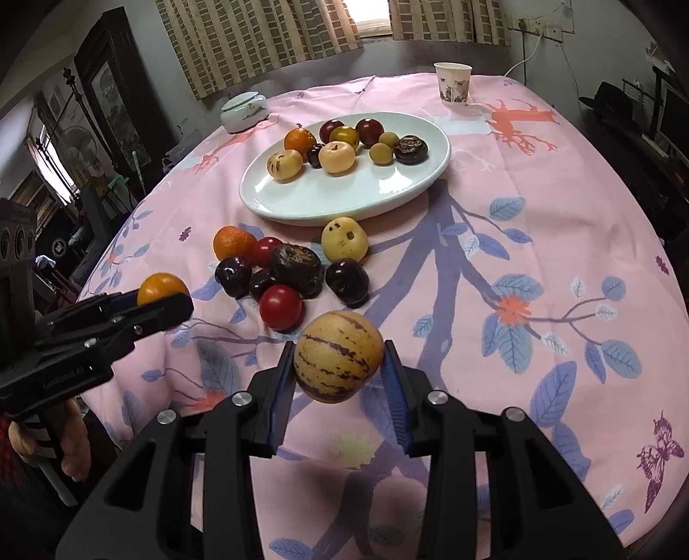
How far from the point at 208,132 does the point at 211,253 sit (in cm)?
151.6

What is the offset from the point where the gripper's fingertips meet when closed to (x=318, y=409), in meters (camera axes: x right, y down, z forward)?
(-0.016, 0.044, 0.025)

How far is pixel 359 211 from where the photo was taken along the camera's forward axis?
210 millimetres

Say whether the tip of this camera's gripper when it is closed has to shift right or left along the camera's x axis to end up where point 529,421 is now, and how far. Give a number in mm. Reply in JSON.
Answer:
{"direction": "right", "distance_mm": 57}

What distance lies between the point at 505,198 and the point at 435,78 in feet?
1.76

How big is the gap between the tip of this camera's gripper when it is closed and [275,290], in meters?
0.08

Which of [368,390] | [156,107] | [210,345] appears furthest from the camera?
[156,107]

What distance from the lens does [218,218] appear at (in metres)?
0.32

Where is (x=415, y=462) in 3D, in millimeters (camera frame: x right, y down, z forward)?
(42, 101, 120)

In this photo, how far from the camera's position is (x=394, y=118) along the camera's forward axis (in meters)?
0.33

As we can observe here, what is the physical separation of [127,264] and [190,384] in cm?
30.4

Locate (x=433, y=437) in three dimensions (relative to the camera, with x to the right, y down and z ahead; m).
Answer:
(0.027, 0.045, 0.064)

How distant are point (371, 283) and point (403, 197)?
0.08 meters

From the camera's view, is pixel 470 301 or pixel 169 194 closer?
pixel 470 301

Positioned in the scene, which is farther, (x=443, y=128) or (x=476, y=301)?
(x=443, y=128)

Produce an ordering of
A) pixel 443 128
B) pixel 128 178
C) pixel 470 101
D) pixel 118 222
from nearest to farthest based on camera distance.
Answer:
pixel 443 128 → pixel 470 101 → pixel 128 178 → pixel 118 222

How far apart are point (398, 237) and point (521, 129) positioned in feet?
1.00

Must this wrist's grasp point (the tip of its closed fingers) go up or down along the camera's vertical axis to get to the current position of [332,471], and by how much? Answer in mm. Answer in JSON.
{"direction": "down", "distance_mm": 61}

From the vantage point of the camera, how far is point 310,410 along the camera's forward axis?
15.4 cm

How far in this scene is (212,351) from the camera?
0.20 meters

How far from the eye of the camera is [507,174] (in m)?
0.24

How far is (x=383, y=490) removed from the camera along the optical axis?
0.10 m

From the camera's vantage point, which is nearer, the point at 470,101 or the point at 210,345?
the point at 210,345

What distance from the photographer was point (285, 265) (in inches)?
7.60

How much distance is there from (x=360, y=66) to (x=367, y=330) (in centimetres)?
126.4

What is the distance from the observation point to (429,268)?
0.20 m

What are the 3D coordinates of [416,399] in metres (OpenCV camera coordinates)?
(0.025, 0.039, 0.079)
